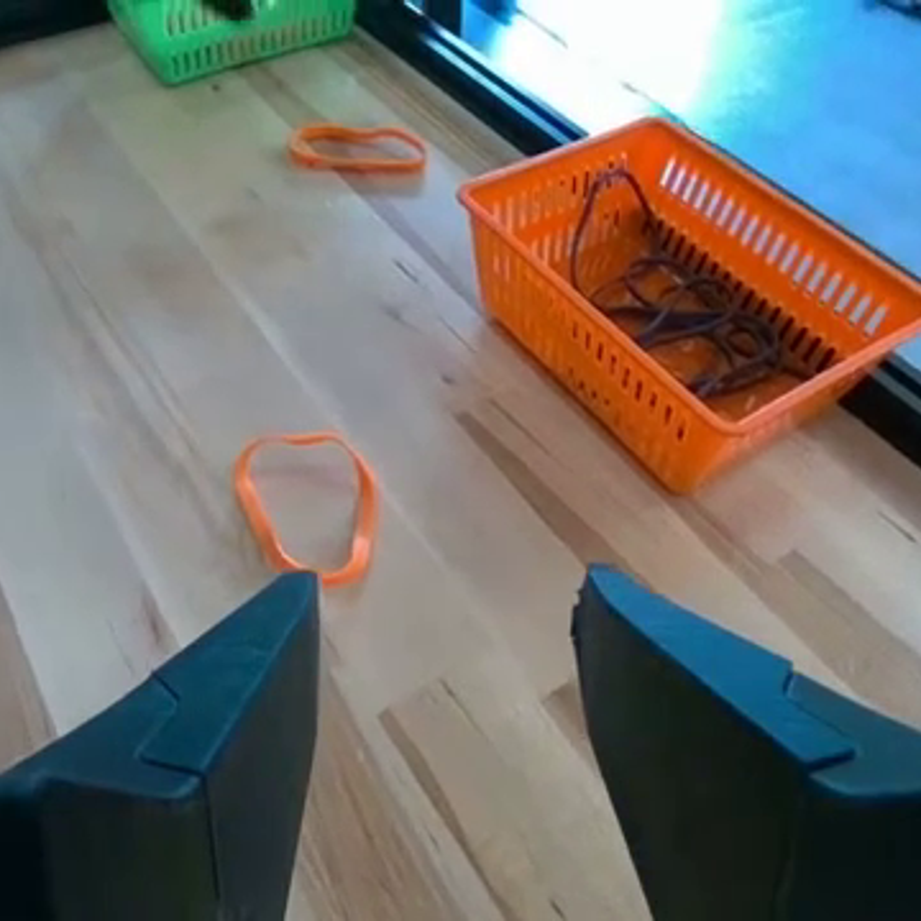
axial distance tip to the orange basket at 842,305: 22.7 centimetres
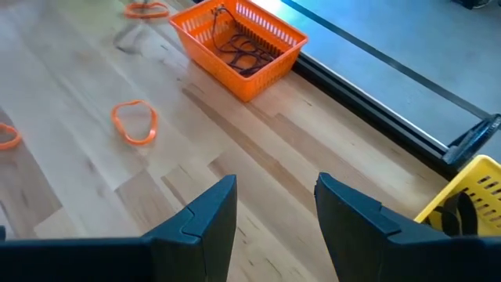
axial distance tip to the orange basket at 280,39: 27.9 centimetres
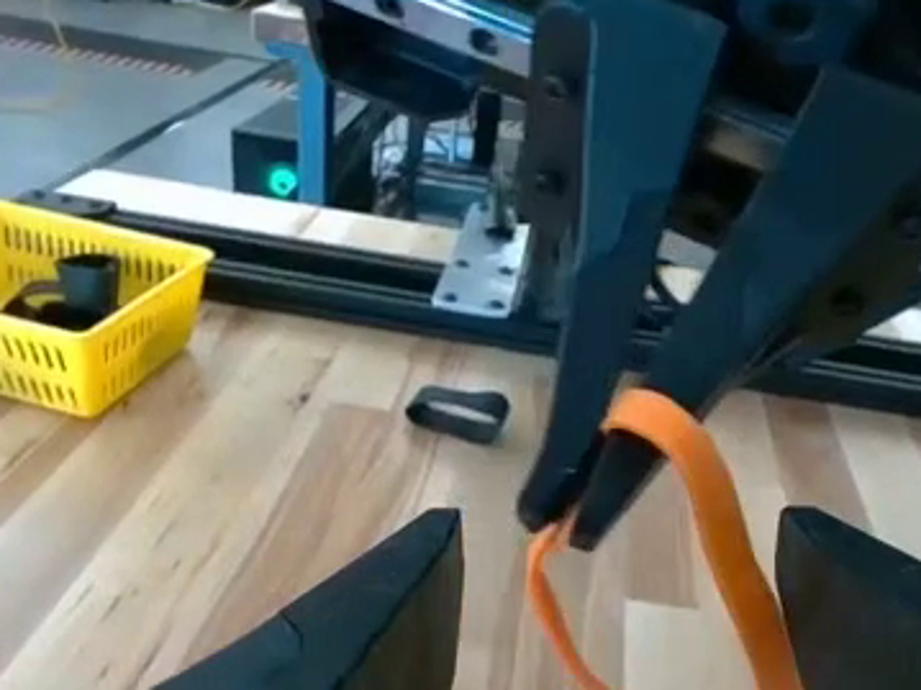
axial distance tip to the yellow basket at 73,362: 27.1 centimetres
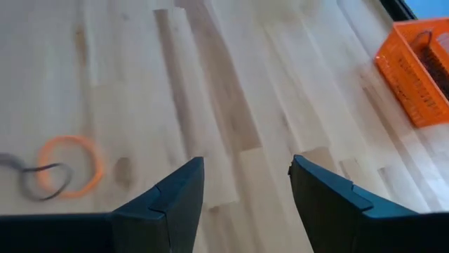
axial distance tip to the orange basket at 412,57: 20.9 centimetres
